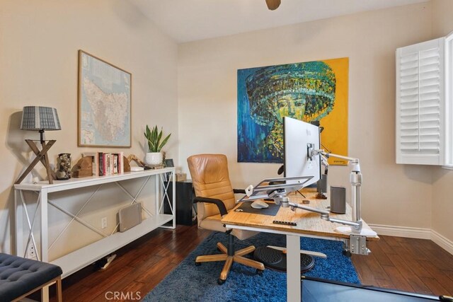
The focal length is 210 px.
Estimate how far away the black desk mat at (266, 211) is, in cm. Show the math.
Edges: (239, 205), (278, 210)
Actual size: about 27.8 cm
Apparent size = sqrt((278 - 239)^2 + (210 - 205)^2) = 39 px
Depth = focal length * actual size / apparent size = 210 * 27.8 / 39 = 149.7 cm
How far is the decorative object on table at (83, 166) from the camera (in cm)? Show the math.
Edges: (71, 169), (92, 169)
Actual size: about 20.0 cm
Apparent size = 92 - 71 = 21 px
Depth = focal length * actual size / apparent size = 210 * 20.0 / 21 = 200.0 cm
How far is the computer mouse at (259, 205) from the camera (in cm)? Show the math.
Edges: (250, 205), (268, 204)
Actual size: about 13.1 cm
Apparent size = sqrt((268 - 250)^2 + (205 - 204)^2) = 18 px
Depth = focal length * actual size / apparent size = 210 * 13.1 / 18 = 152.8 cm
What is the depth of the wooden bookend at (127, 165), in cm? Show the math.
Edges: (124, 156), (125, 172)
Actual size: about 18.7 cm
Apparent size = sqrt((125 - 124)^2 + (172 - 156)^2) = 16 px
Depth = focal length * actual size / apparent size = 210 * 18.7 / 16 = 245.4 cm
